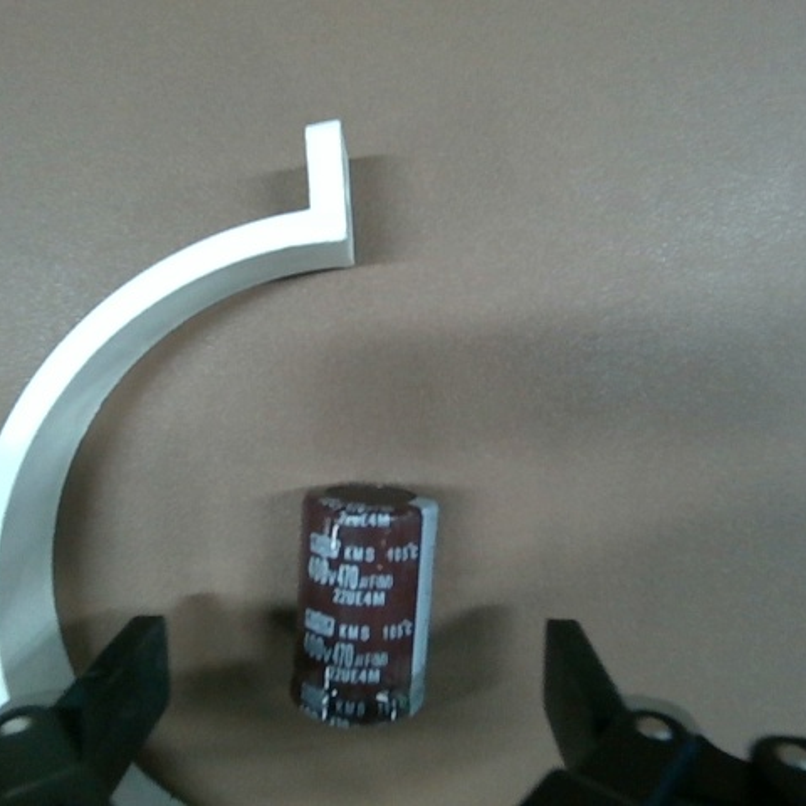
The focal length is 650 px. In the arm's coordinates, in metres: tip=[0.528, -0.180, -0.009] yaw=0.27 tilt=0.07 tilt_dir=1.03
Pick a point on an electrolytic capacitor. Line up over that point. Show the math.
Electrolytic capacitor: at (368, 605)
Where the gripper would land: (355, 656)
Gap right in the image ~ 0.003 m
Gap up in the image ~ 0.022 m
Image right, in the arm's axes = (cos(yaw), sin(yaw)) = (cos(0.27), sin(0.27)) = (0.964, 0.267)
Image up, in the arm's axes = (-sin(yaw), cos(yaw)) = (-0.267, 0.964)
Move = gap right * image right + gap up * image up = 0.003 * (0.964, 0.267) + 0.022 * (-0.267, 0.964) = (-0.003, 0.022) m
Goal = tip + move = (0.528, -0.180) + (-0.003, 0.022) = (0.525, -0.158) m
Length of the move = sqrt((-0.003)**2 + 0.022**2) = 0.022 m
Lined up to begin with (within 0.02 m)? 0.022 >= 0.02, so no
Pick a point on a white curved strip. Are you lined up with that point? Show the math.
White curved strip: at (71, 420)
Where the gripper would land: (355, 656)
Gap right in the image ~ -0.062 m
Gap up in the image ~ 0.062 m
Image right, in the arm's axes = (cos(yaw), sin(yaw)) = (cos(0.27), sin(0.27)) = (0.964, 0.267)
Image up, in the arm's axes = (-sin(yaw), cos(yaw)) = (-0.267, 0.964)
Move = gap right * image right + gap up * image up = -0.062 * (0.964, 0.267) + 0.062 * (-0.267, 0.964) = (-0.076, 0.043) m
Goal = tip + move = (0.528, -0.180) + (-0.076, 0.043) = (0.452, -0.137) m
Length of the move = sqrt((-0.076)**2 + 0.043**2) = 0.087 m
Lined up (within 0.02 m)? 0.087 >= 0.02, so no
